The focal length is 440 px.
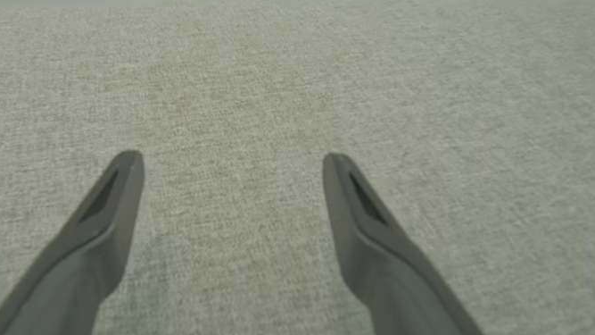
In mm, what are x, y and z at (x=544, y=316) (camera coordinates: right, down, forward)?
(60, 36, 119)

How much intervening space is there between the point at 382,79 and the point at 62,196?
13.4 centimetres

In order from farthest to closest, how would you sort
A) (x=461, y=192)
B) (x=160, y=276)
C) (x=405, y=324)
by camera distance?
(x=461, y=192) → (x=160, y=276) → (x=405, y=324)

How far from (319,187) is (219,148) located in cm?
3.6

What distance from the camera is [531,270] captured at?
0.421 ft

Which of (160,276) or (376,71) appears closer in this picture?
(160,276)

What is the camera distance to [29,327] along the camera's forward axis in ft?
0.194

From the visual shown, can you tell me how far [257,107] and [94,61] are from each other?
0.265ft

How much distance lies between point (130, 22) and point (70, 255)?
182 mm

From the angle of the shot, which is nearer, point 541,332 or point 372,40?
point 541,332

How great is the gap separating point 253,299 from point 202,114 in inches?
3.01

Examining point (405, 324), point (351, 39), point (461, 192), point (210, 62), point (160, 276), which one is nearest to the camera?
point (405, 324)

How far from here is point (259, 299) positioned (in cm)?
11.0

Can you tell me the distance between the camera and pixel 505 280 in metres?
0.125

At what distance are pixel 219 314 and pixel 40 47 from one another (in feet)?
0.529

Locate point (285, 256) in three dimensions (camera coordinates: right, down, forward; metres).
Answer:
(-0.003, 0.024, 0.119)

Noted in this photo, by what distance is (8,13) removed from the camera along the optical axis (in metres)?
0.222

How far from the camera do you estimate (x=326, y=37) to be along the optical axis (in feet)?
0.723

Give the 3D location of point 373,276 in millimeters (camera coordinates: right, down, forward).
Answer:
(13, 19, 83)

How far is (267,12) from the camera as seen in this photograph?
243 mm

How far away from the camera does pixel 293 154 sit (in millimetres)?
149

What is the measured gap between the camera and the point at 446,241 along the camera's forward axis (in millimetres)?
131
